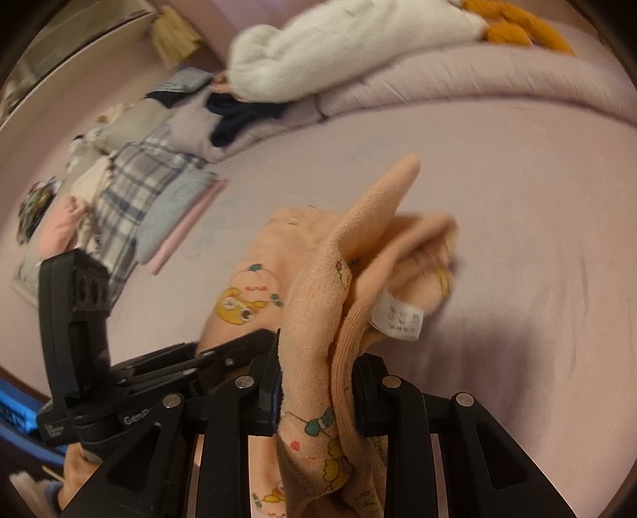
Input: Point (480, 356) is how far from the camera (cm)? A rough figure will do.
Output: around 12 cm
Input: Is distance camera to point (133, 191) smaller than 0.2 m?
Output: no
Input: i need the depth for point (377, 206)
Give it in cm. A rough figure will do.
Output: around 9 cm
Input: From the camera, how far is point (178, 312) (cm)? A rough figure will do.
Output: around 32 cm
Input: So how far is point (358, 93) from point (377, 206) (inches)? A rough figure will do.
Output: around 16 in
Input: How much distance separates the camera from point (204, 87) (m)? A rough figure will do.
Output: around 0.82 m
